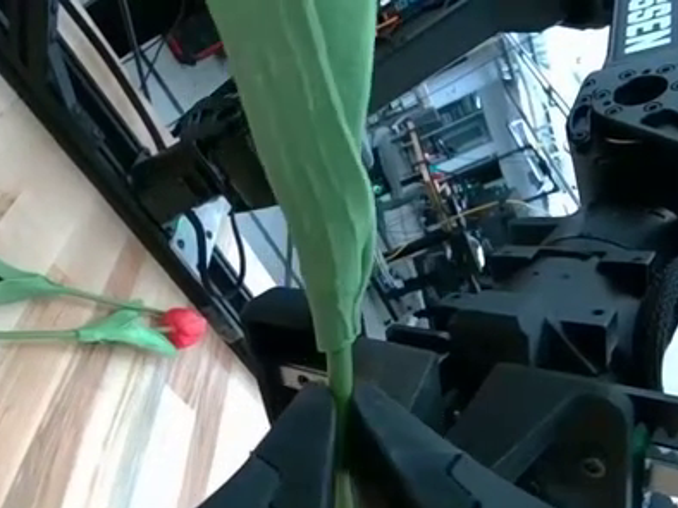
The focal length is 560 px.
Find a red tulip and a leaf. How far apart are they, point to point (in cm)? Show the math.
Red tulip: at (181, 321), depth ≈ 46.7 cm
Leaf: at (21, 290), depth ≈ 34.3 cm
Difference across the image ≈ 7.9 cm
Depth difference = 46.7 - 34.3 = 12.4 cm
Distance = √(difference across the image² + depth difference²) = √(7.9² + 12.4²) = 14.7 cm
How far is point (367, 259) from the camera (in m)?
0.095
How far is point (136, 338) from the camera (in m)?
0.424
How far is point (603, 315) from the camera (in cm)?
14.7
